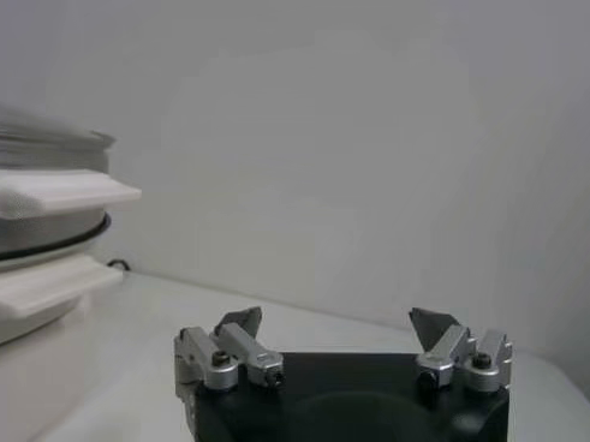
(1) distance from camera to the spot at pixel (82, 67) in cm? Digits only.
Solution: 63.0
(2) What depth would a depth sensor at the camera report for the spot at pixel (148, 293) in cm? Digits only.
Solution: 58.1
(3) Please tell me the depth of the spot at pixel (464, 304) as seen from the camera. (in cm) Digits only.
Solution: 55.6
